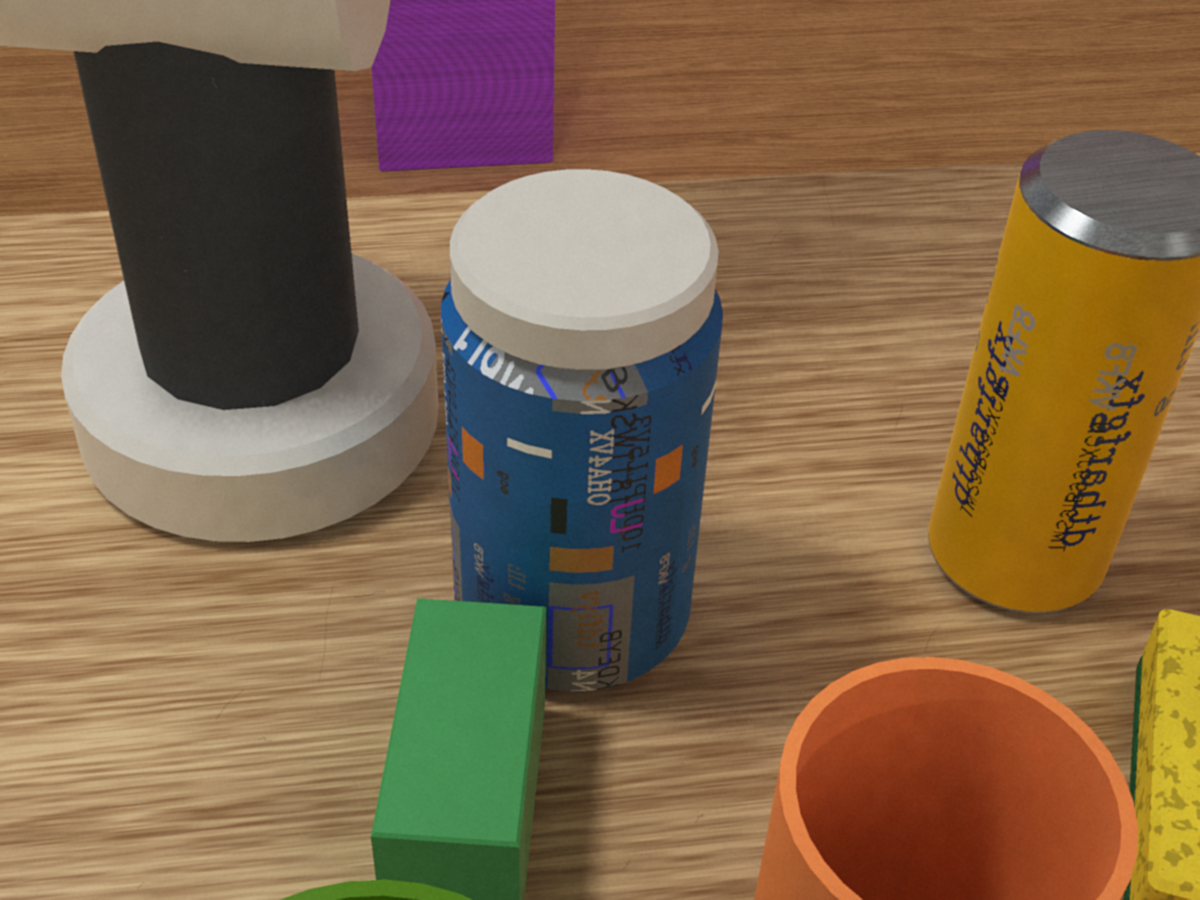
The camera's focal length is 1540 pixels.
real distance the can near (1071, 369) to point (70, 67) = 189.7 centimetres.
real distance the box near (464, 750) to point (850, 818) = 8.9 centimetres.
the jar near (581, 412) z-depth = 34.7 centimetres.
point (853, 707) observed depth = 31.1 centimetres.
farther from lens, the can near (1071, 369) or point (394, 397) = Point (394, 397).
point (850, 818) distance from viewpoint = 34.3 centimetres.
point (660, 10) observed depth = 219.9 centimetres.
